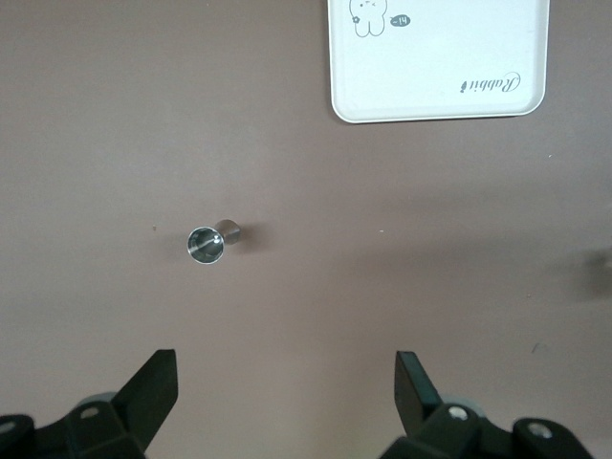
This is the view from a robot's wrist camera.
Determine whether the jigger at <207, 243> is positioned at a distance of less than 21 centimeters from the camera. Nope.
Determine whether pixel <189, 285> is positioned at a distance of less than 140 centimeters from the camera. Yep.
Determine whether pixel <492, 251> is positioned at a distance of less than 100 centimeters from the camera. Yep.
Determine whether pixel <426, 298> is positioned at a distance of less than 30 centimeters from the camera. Nope.
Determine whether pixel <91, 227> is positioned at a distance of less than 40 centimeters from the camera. Nope.
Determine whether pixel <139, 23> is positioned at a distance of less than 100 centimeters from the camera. Yep.
